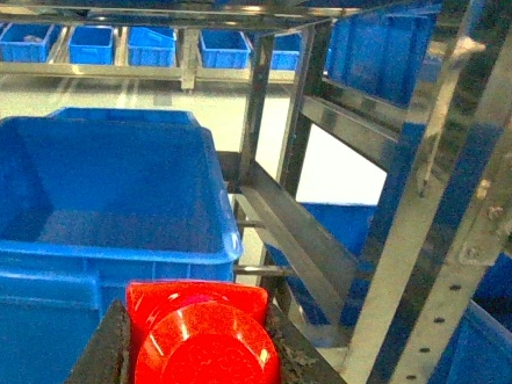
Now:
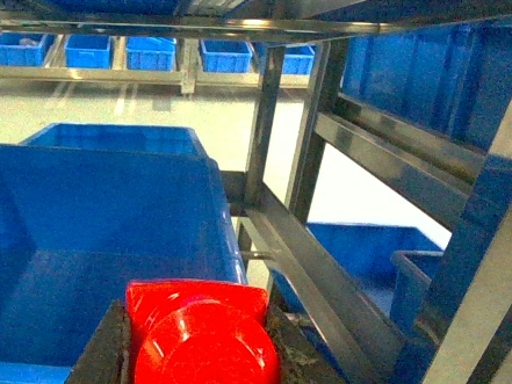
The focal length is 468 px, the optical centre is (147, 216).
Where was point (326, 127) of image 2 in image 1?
[312, 108]
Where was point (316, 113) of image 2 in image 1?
[302, 95]
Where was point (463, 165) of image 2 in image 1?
hidden
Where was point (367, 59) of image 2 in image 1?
[349, 47]
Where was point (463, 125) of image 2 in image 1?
hidden
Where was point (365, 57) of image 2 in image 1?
[347, 45]
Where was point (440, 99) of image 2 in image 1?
[407, 78]
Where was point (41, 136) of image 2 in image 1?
[53, 116]
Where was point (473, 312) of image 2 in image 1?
[405, 226]
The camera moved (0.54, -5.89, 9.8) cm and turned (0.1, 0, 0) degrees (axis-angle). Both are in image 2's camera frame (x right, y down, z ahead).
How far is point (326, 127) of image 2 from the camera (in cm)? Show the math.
Match in image 1: (312, 108)
Lens distortion: small
With the camera's turn undone = (312, 108) rotated by (-0.1, 0, 0) degrees = (312, 109)
Parallax in y = 109 - 127 = -18 px
Pixels from centre = 109 - 216 = -107 px
Depth = (focal length × move down - pixels from centre × move ahead) / parallax = (468 × (-5.89) - (-107) × 9.8) / (-18) = (-2756.52 - (-1048.6)) / (-18) = -1707.92 / (-18) = 94.9 cm
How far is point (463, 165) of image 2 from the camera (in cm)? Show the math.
Match in image 1: hidden, so can't triangulate
Estimated depth ≈ 57.9 cm
